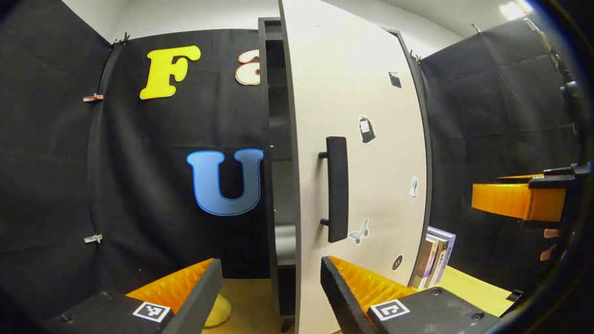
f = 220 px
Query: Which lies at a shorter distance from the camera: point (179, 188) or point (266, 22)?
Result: point (266, 22)
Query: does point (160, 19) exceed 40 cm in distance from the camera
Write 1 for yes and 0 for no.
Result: 1
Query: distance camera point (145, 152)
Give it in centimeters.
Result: ~74.0 cm
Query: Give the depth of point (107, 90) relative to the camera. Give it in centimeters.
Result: ~64.7 cm
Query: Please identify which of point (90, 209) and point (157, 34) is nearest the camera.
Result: point (90, 209)
